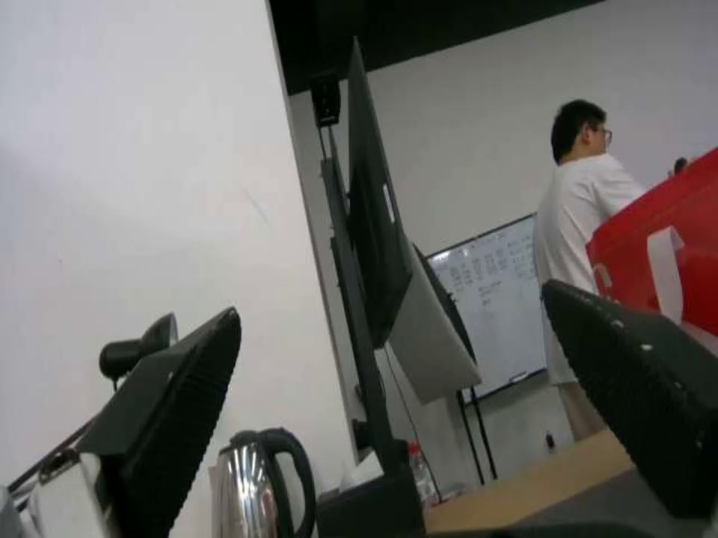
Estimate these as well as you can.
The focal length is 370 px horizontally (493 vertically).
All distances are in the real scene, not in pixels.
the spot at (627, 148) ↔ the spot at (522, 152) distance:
0.9 m
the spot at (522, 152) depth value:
3.2 m
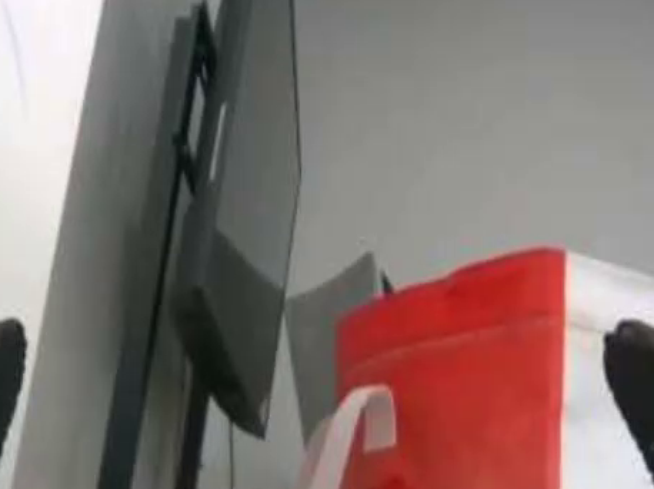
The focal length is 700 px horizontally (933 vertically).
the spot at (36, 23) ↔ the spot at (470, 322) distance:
0.8 m
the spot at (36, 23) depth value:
1.0 m
